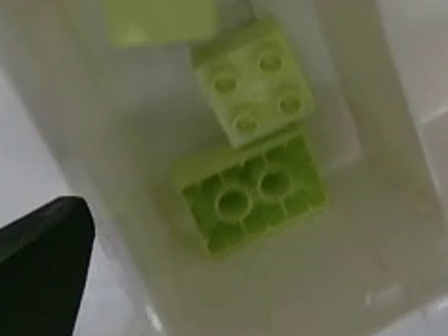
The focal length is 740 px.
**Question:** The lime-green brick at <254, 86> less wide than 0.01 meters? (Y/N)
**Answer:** N

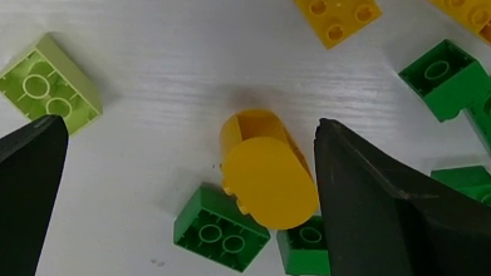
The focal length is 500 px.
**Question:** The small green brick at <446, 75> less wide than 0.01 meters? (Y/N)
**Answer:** N

